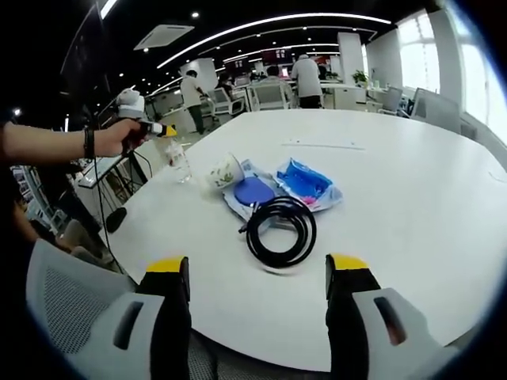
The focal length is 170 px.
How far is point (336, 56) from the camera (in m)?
3.766
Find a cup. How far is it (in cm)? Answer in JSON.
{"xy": [226, 173], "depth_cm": 37.1}
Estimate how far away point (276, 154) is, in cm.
52.3
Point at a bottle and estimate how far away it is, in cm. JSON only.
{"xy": [175, 152], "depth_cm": 43.2}
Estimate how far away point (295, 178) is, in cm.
35.4
